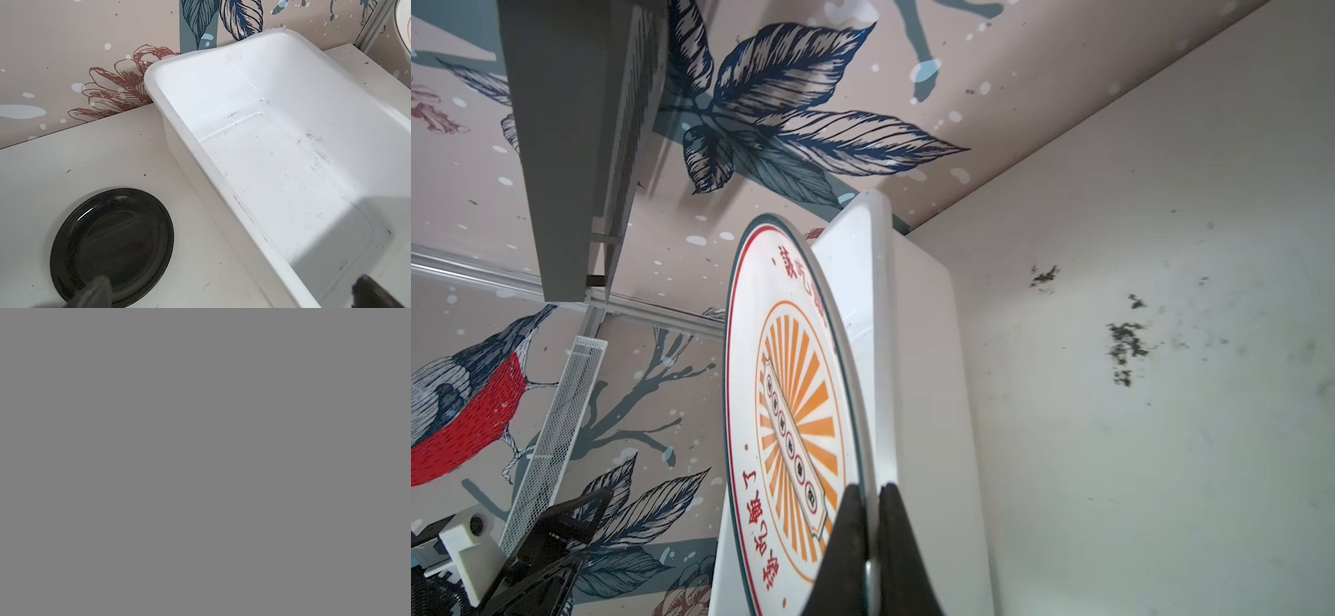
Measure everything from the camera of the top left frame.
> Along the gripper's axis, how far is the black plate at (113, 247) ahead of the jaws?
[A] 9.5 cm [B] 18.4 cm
[B]
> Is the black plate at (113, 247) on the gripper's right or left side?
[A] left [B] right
[A]
